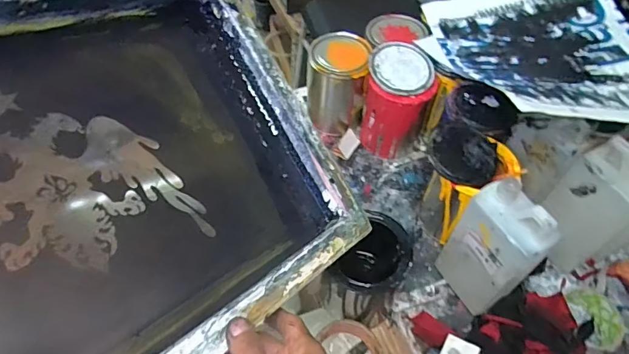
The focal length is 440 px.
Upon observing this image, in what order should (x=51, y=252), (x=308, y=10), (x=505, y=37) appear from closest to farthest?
1. (x=51, y=252)
2. (x=505, y=37)
3. (x=308, y=10)

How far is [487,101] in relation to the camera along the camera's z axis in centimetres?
67.6

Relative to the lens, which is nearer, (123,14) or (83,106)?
(83,106)

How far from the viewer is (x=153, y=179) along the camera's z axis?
0.407 metres

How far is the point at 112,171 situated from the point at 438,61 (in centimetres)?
52.0

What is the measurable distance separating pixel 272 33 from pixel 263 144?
55.90 inches

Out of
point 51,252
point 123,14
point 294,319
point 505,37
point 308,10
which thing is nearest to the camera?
point 51,252

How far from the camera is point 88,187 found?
14.68 inches

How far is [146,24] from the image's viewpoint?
46.8cm

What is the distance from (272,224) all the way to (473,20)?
1.782 ft

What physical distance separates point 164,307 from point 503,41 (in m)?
0.645

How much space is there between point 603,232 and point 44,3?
687 millimetres

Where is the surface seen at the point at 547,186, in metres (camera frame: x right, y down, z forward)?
(0.325, 0.013, 0.620)

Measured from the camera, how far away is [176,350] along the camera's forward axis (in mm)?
329

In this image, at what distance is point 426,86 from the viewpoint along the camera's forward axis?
694 mm

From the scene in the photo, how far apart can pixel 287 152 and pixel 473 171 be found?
10.28 inches

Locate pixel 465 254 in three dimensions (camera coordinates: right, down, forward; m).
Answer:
(0.198, 0.101, 0.583)

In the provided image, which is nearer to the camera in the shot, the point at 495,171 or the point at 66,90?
the point at 66,90

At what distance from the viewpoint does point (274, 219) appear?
1.512ft

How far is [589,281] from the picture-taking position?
2.144ft

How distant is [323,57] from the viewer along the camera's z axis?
0.754m

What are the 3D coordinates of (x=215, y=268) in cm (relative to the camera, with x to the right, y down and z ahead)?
(-9.2, 8.4, 41.0)

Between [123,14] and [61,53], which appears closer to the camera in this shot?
[61,53]
